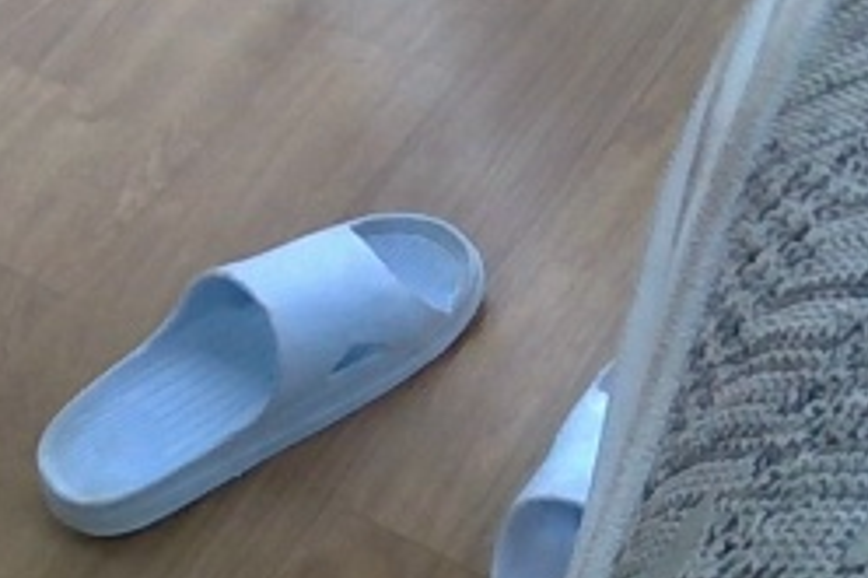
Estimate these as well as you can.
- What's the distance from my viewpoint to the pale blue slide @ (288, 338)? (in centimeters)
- 63.3 centimeters.
